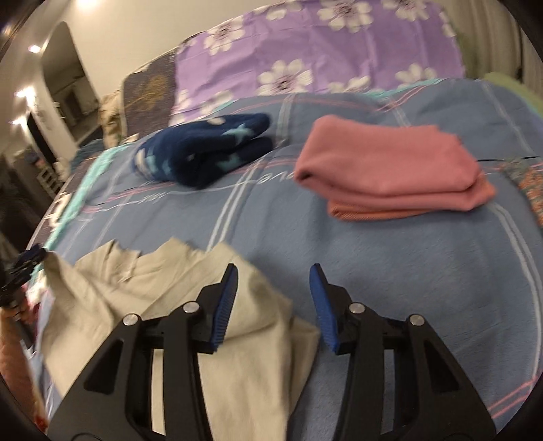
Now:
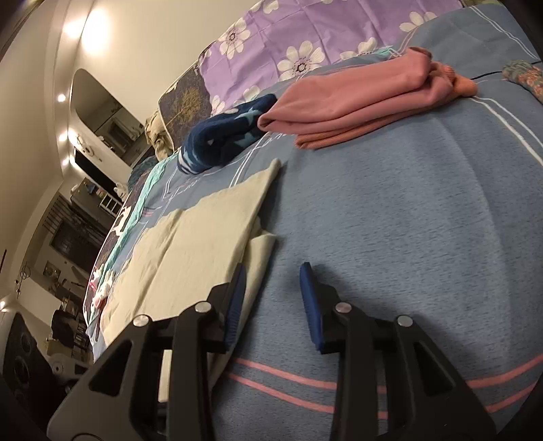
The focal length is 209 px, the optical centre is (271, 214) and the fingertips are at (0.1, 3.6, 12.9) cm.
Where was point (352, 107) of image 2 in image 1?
[400, 190]
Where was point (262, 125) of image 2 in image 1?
[298, 179]
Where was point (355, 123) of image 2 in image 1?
[397, 207]
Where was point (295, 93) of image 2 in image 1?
[325, 141]
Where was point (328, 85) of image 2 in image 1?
[363, 143]
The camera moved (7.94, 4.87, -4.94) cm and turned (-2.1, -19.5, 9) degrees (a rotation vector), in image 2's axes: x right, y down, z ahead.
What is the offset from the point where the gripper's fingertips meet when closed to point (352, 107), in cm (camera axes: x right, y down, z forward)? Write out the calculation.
In image 1: (400, 190)
Lens distortion: too large to triangulate
Depth by eye ≈ 15.7 cm
Right of the camera ≈ 7.1 cm
Down from the camera ≈ -9.5 cm
Offset = (right, down, depth) − fingertips = (7.1, -9.5, 15.7) − (0.1, 3.6, 12.9) = (7.0, -13.1, 2.8) cm
Is that point where the fingertips would close? no
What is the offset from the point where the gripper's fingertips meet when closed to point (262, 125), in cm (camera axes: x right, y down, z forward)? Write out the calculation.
In image 1: (298, 179)
Lens distortion: small
With the camera's turn undone = (298, 179) rotated by (2.1, 19.5, -9) degrees = (370, 157)
Disparity in x = 370 − 262 = 108 px
Pixels from centre = 370 − 271 = 99 px
Depth = (focal length × move right − pixels from centre × move ahead) ÷ disparity = (209 × 7.94 − 99 × (-4.94)) ÷ 108 = (1659.46 − (-489.06)) ÷ 108 = 2148.52 ÷ 108 = 19.9 cm
Right of the camera ≈ -0.9 cm
Down from the camera ≈ -9.1 cm
Offset = (right, down, depth) − fingertips = (-0.9, -9.1, 19.9) − (0.1, 3.6, 12.9) = (-1.0, -12.7, 7.0) cm
Is that point where the fingertips would close? no
